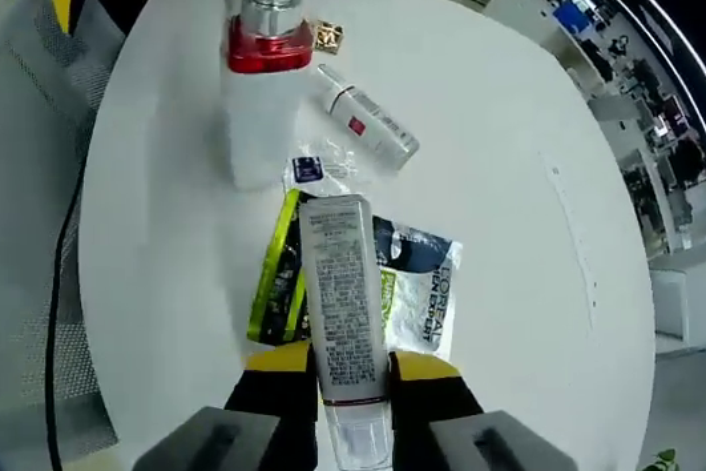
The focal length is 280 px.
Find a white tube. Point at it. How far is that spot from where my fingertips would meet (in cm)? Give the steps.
Where the fingertips would meet: pixel (379, 338), depth ≈ 12.8 cm
White tube: pixel (338, 244), depth ≈ 10.4 cm
Ahead = object depth − fingertip depth = 10.4 − 12.8 = -2.4 cm
Right of the fingertips ≈ -1.8 cm
Down from the fingertips ≈ -4.8 cm
Total distance = √(ahead² + right² + down²) = √((-2.4)² + (-1.8)² + (-4.8)²) = 5.7 cm
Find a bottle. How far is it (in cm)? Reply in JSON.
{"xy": [343, 100], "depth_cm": 22.7}
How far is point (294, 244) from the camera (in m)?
0.199
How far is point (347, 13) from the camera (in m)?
0.325
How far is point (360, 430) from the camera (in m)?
0.091
